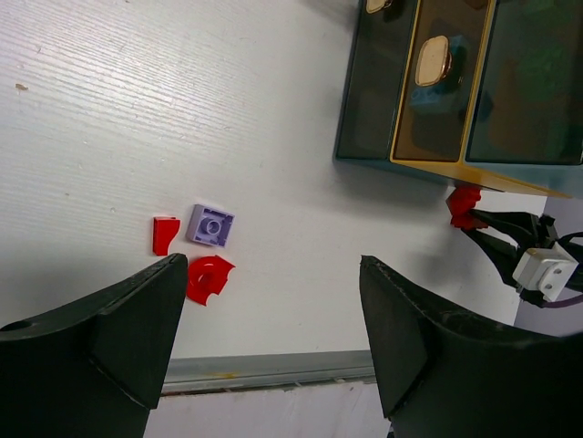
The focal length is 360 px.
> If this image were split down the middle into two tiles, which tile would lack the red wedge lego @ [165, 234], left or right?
Right.
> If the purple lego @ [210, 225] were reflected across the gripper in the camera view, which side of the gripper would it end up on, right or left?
Right.
